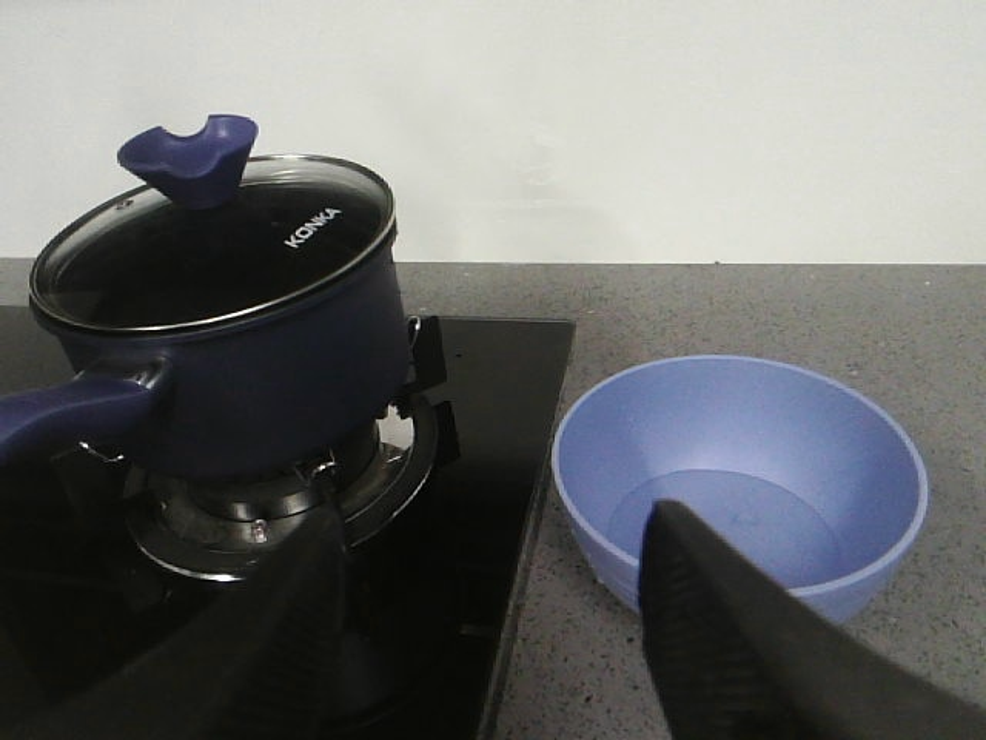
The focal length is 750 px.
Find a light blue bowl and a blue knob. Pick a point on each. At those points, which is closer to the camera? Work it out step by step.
Light blue bowl: pixel (740, 464), depth ≈ 38.5 cm
Blue knob: pixel (193, 154), depth ≈ 34.6 cm
Depths: 34.6 < 38.5
Answer: blue knob
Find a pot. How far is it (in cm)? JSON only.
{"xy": [248, 387], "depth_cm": 32.3}
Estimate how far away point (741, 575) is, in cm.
9.0
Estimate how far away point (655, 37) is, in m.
0.54
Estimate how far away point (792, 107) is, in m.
0.54
